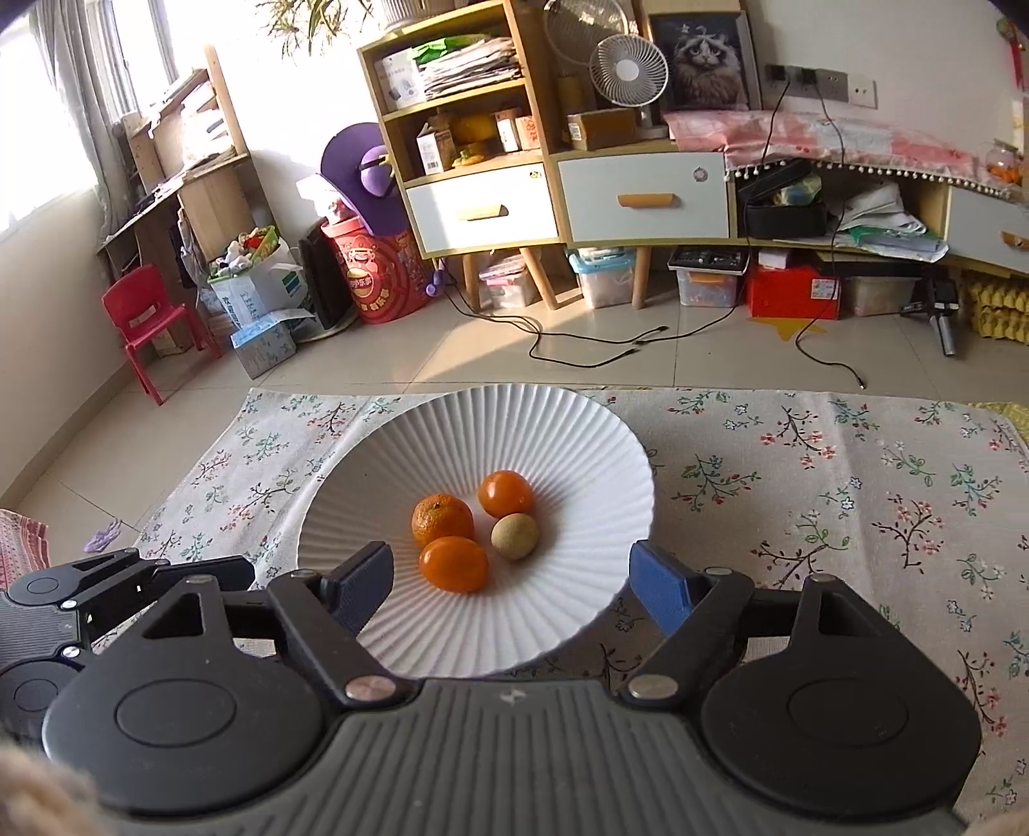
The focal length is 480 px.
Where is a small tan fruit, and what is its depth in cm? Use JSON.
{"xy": [514, 537], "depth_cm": 25.6}
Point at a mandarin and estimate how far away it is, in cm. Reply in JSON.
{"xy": [441, 519], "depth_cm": 26.4}
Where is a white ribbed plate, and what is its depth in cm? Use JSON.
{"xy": [579, 443], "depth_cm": 29.0}
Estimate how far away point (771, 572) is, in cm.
21.9
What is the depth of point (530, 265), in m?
1.117
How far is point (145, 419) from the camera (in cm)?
139.0
